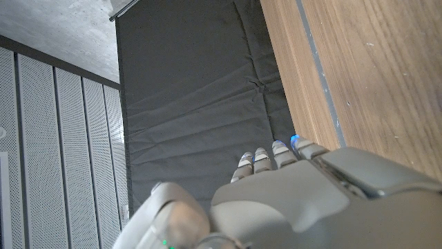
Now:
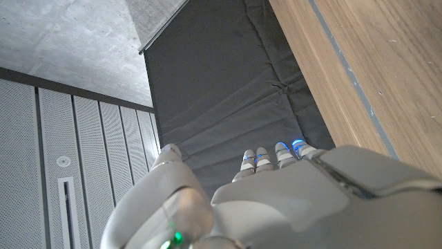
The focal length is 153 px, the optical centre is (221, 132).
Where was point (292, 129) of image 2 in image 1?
[264, 130]
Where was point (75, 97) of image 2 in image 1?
[20, 56]
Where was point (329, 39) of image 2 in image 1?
[307, 38]
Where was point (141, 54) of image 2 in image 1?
[112, 20]
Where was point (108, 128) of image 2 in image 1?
[64, 100]
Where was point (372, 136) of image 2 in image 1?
[334, 148]
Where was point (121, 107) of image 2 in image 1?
[84, 79]
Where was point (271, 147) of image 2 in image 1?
[241, 145]
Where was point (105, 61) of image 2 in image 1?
[64, 19]
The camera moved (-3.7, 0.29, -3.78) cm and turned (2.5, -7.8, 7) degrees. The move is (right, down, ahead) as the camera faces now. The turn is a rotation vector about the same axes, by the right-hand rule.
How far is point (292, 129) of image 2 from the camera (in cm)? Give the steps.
In image 1: (264, 130)
Lens distortion: small
Without the rotation = (264, 130) rotated by (-2.5, 7.8, -7) degrees = (287, 130)
Shift in x = 287 − 292 = -5 px, too small to triangulate
Depth ≈ 61.7 cm
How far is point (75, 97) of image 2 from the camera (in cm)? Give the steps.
In image 1: (20, 56)
Lens distortion: small, but non-square pixels can throw off triangulation
Depth ≈ 124.7 cm
